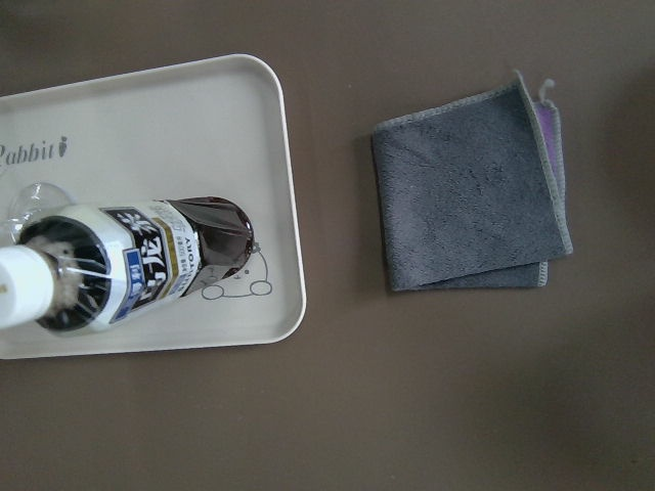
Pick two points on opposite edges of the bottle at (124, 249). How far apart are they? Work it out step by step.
Real size ≈ 5.6 cm
Opposite edges: (122, 206), (129, 318)
Size in pixels = √((129 − 122)² + (318 − 206)²) = 112 px
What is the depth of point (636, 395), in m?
0.340
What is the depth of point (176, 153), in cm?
37.9
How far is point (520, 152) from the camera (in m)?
0.327
